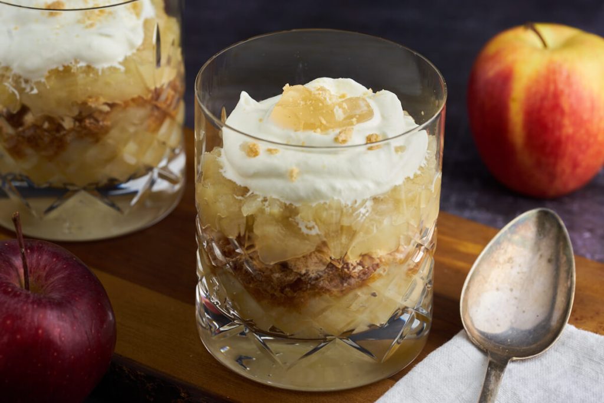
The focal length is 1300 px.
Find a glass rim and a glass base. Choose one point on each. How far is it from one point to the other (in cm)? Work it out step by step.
Glass rim: at (318, 147), depth ~ 39.8 cm
Glass base: at (314, 353), depth ~ 43.9 cm
Difference across the image ~ 6.7 cm
Depth difference = 43.9 - 39.8 = 4.1 cm
Distance = sqrt(difference across the image**2 + depth difference**2) = sqrt(6.7**2 + 4.1**2) = 7.9 cm
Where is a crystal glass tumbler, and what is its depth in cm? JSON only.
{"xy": [316, 206], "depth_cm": 40.7}
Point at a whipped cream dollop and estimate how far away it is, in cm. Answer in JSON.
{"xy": [322, 162], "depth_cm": 40.6}
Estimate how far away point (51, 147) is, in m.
0.505
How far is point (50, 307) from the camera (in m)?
0.417
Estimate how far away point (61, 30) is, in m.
0.487
